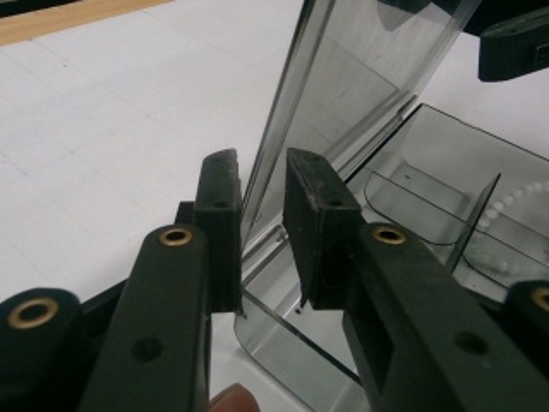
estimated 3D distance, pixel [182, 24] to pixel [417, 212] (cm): 30
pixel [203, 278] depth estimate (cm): 6
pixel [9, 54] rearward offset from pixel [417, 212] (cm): 4
